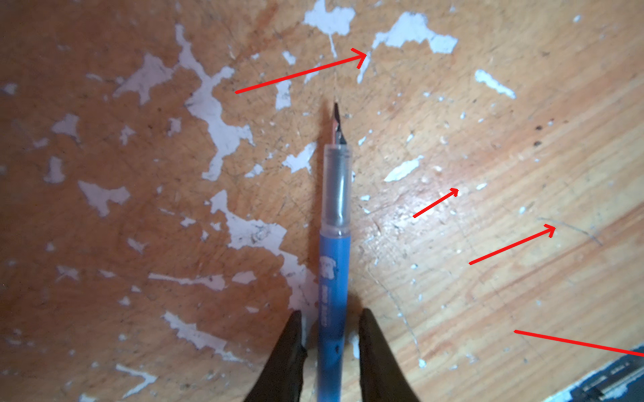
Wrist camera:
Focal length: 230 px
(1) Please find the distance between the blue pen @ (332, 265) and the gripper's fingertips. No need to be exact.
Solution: 28 mm.
